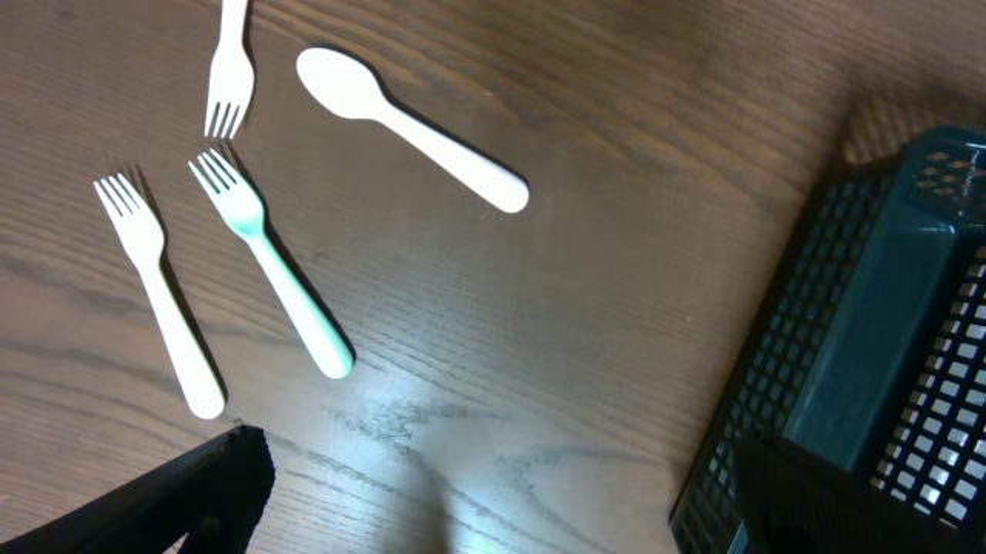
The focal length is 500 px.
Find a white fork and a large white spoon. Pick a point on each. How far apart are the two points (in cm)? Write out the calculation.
White fork: pixel (131, 216), depth ≈ 31.2 cm
Large white spoon: pixel (341, 83), depth ≈ 30.5 cm
Offset across the image ≈ 15.7 cm
Depth offset = 31.2 - 30.5 = 0.7 cm
Distance = sqrt(offset across the image^2 + depth offset^2) = sqrt(15.7^2 + 0.7^2) = 15.7 cm
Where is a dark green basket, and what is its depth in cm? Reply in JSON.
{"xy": [857, 379], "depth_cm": 32.6}
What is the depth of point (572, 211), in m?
0.320
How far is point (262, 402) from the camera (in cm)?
32.9
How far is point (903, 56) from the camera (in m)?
0.313
